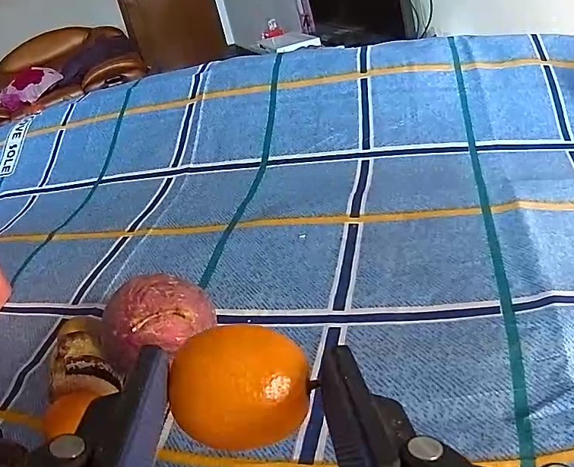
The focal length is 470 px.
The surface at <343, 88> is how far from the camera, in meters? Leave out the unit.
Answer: 0.365
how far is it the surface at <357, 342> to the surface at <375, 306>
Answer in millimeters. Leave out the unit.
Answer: 23
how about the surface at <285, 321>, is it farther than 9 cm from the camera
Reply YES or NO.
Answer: YES.
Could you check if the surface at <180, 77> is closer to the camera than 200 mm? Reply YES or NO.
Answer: NO.
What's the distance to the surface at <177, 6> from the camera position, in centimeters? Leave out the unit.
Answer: 394.1
